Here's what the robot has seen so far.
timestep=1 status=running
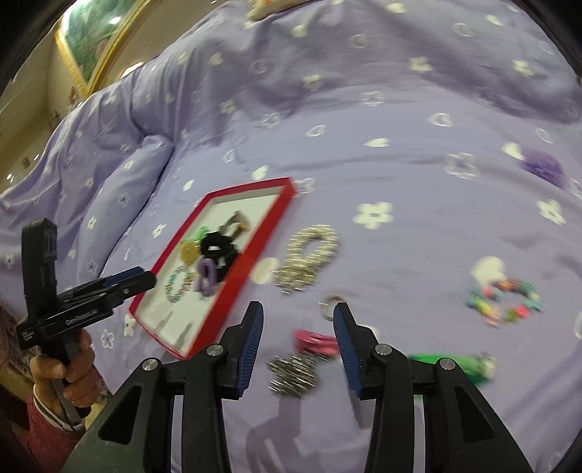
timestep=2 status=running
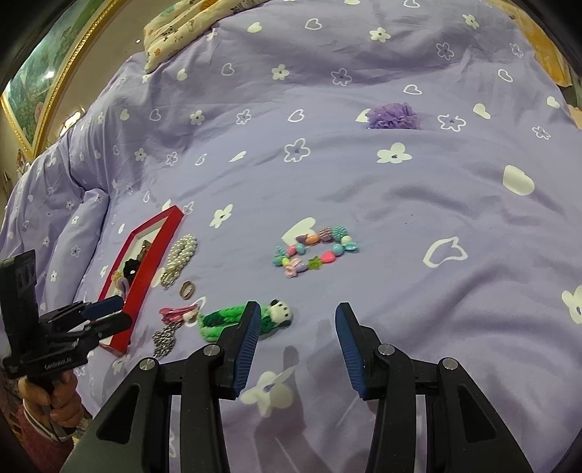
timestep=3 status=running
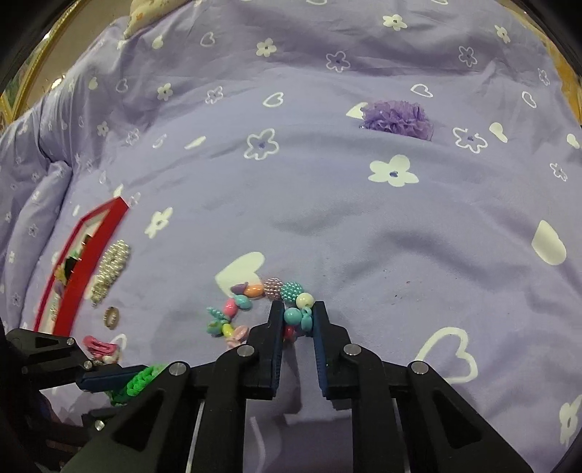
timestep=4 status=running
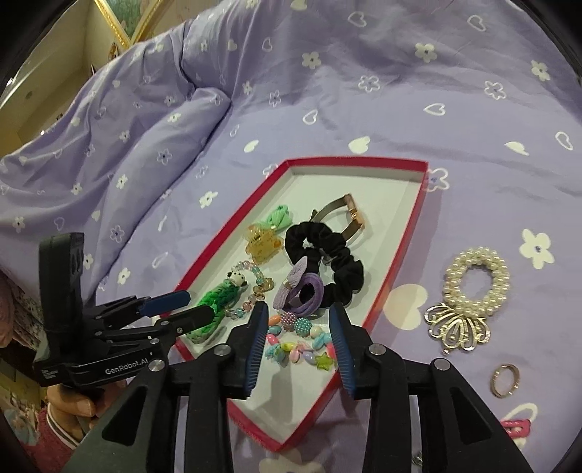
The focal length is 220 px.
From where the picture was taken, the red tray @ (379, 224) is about 20.9 centimeters away.
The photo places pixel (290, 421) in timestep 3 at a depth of 8.6 centimeters.
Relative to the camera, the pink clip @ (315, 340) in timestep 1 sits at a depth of 17.0 centimeters.
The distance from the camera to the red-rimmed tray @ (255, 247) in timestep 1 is 27.0 centimeters.
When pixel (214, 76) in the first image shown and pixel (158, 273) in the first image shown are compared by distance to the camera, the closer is pixel (158, 273) in the first image shown.
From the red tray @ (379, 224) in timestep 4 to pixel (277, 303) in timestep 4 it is 12.3 centimeters.
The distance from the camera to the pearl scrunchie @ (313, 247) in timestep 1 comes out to 25.2 centimeters.
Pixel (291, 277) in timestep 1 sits 23.4 centimeters from the camera.
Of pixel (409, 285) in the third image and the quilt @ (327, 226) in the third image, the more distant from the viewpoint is the quilt @ (327, 226) in the third image.
